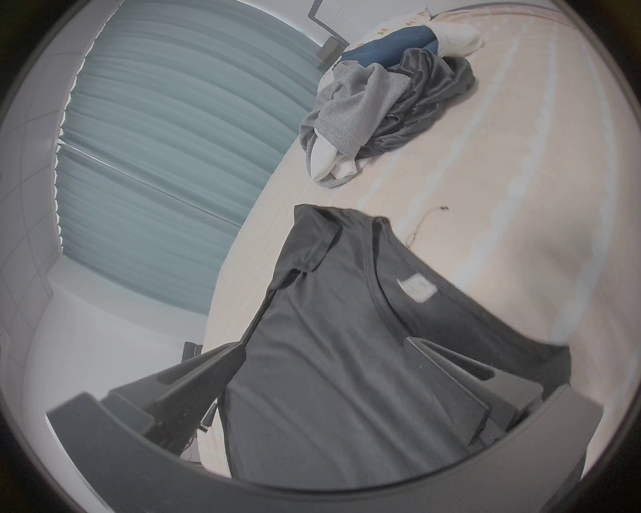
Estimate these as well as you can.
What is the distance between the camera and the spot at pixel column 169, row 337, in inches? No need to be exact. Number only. 66
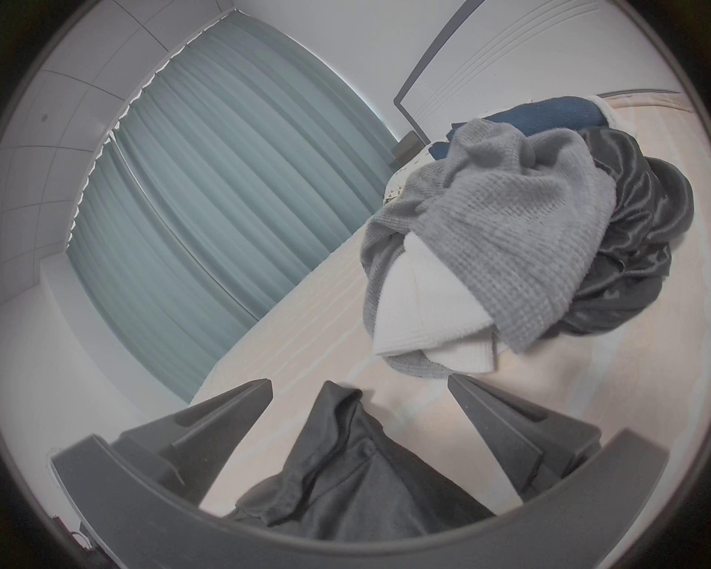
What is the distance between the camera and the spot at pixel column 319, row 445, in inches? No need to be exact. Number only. 4
